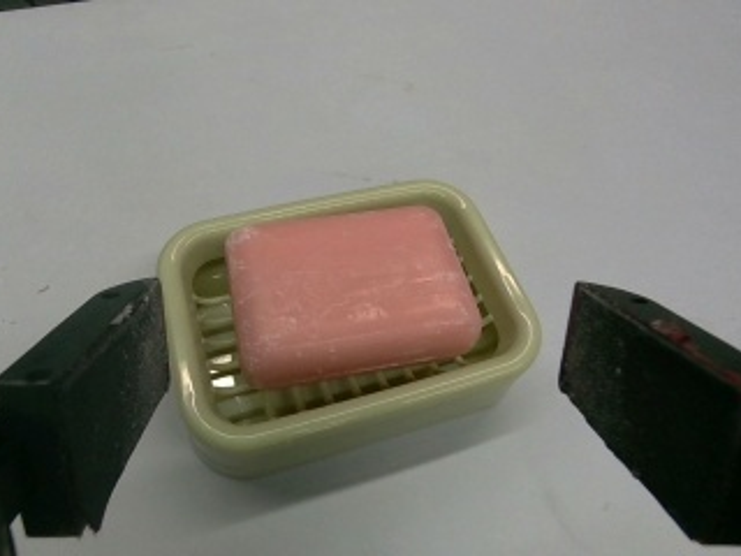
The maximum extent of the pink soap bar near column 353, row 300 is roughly 7 cm.
